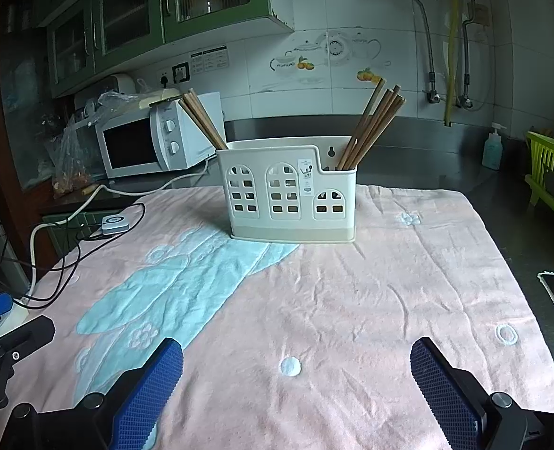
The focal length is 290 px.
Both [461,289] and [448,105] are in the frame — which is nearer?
[461,289]

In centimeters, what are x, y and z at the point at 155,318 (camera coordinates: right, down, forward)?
(-14.7, 10.7, 31.2)

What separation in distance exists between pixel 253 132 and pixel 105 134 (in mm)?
607

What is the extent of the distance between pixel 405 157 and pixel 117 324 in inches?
36.41

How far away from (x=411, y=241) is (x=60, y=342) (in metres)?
0.515

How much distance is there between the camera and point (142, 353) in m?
0.264

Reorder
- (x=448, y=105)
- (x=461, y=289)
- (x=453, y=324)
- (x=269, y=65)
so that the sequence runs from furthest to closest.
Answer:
(x=269, y=65) → (x=448, y=105) → (x=461, y=289) → (x=453, y=324)

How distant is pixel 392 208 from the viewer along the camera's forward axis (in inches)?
19.66

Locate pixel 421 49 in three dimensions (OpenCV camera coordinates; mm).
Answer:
(518, -679, 848)

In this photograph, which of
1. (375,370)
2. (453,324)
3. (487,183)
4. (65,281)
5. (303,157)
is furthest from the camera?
(487,183)

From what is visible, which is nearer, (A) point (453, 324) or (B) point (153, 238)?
(A) point (453, 324)

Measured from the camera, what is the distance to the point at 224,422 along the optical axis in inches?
7.54

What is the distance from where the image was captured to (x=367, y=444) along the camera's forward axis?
16.0cm

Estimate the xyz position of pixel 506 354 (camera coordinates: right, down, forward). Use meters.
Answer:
(0.225, 0.119, 0.197)

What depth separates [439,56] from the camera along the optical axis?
830 millimetres

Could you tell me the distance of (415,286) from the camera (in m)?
0.309

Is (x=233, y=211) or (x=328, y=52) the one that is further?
(x=328, y=52)

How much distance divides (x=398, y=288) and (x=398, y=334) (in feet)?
0.232

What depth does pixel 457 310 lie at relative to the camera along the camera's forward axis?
263 millimetres

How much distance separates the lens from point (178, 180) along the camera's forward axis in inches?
33.20

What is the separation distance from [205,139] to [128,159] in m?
0.312

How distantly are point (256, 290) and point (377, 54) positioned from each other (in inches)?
39.62

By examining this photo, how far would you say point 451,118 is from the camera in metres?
0.921
